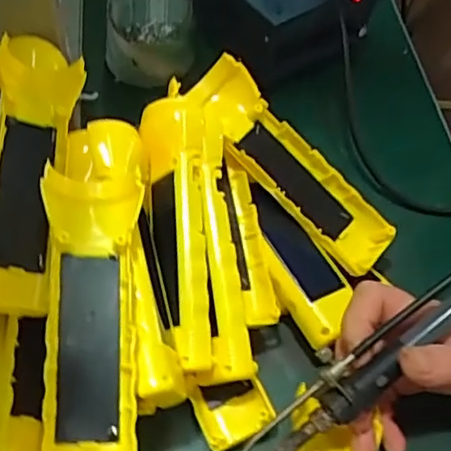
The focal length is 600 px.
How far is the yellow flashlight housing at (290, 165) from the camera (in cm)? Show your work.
Endpoints: (205, 74), (377, 261)
True size ~ 16.7 cm
Size in the image = sqrt((377 - 205)**2 + (261 - 74)**2) = 254 px
Depth = focal length * true size / size in the image = 600 * 16.7 / 254 = 39.4 cm
